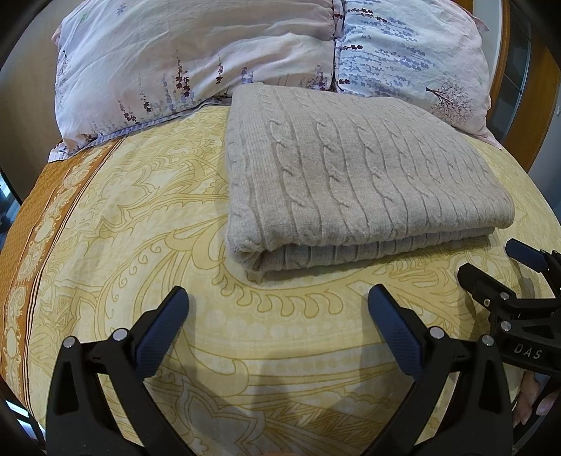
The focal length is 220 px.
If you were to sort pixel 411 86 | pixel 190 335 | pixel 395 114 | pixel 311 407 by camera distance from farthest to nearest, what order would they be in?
pixel 411 86, pixel 395 114, pixel 190 335, pixel 311 407

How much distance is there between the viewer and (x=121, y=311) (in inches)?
3.98

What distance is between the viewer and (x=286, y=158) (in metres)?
0.110

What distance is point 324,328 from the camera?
10.1 centimetres

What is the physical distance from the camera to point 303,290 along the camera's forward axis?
116 mm

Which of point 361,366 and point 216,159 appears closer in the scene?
point 361,366

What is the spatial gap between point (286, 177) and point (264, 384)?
0.336ft

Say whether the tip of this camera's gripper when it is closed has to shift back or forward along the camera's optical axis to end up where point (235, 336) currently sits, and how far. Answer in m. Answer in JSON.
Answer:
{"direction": "back", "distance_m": 0.031}

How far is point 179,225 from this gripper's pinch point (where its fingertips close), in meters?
0.081

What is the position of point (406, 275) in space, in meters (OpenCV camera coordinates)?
(0.082, 0.030, 0.119)

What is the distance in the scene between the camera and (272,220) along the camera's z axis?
3.64 inches

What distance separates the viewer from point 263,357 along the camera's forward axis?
0.303ft

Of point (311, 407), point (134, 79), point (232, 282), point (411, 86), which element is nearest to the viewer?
point (311, 407)

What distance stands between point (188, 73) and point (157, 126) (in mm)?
95

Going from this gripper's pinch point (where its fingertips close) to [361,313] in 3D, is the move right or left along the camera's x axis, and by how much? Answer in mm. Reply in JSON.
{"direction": "right", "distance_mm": 45}

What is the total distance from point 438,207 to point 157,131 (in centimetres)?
33.5

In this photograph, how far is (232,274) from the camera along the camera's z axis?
0.400 feet

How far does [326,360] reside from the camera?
0.091 metres

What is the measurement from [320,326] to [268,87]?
19.3 centimetres

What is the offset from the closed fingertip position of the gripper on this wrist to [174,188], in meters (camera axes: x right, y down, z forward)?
(-0.089, -0.069, 0.035)

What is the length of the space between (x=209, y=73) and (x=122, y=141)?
0.554ft

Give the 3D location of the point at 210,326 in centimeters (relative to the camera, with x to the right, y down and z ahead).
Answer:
(-3.6, 5.1, 10.2)

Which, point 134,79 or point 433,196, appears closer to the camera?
point 433,196

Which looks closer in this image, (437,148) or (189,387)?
(189,387)

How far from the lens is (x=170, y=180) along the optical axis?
17.2 centimetres

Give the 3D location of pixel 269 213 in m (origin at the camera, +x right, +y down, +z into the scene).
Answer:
(-0.004, -0.007, 0.093)

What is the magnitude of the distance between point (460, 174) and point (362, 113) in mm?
97
